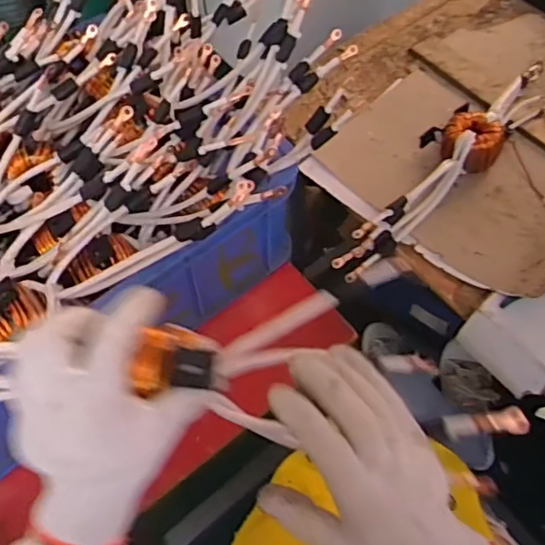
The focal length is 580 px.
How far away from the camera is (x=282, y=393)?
36.0 cm

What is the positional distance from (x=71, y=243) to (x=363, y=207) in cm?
42.9

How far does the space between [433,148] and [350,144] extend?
0.458 ft

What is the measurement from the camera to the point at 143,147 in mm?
591

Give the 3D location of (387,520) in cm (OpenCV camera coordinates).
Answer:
(6.9, 14.9, 35.5)

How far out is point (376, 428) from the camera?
36.6 centimetres

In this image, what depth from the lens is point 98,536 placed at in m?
0.358

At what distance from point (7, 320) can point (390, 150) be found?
0.618 m

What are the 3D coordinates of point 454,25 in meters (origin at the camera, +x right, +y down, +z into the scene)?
(0.341, -0.463, 1.074)

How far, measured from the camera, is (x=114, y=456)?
0.345 meters

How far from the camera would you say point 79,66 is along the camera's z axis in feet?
2.604

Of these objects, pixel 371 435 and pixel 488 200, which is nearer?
pixel 371 435

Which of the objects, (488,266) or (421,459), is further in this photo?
(488,266)

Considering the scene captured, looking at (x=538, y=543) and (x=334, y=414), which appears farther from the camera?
(x=538, y=543)

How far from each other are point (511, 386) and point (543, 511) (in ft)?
0.469

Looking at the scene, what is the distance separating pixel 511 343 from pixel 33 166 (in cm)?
61.7

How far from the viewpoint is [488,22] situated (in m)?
1.097

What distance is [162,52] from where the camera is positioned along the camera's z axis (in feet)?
2.408

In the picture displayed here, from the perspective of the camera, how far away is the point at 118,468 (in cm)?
35.1

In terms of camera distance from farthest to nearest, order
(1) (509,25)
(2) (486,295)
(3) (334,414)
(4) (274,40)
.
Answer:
(1) (509,25), (2) (486,295), (4) (274,40), (3) (334,414)

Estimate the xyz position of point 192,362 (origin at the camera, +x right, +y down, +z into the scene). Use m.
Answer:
(-0.052, 0.058, 0.377)

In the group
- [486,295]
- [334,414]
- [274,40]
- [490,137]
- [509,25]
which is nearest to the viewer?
[334,414]

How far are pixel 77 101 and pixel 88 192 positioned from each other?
0.738 feet
